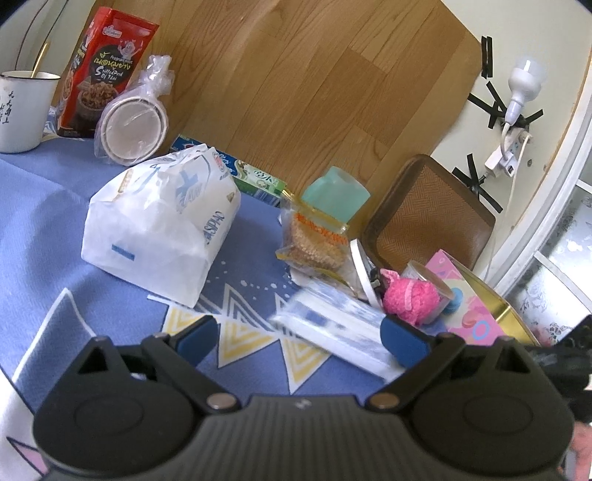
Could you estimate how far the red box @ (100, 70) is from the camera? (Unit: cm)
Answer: 22.4 cm
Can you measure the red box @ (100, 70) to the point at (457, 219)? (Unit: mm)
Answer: 725 mm
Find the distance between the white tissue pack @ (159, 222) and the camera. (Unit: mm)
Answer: 135 mm
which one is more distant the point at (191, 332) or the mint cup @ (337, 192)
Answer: the mint cup @ (337, 192)
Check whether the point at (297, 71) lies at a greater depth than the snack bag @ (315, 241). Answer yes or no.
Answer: yes
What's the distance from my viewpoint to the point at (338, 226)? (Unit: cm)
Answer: 30.0 cm
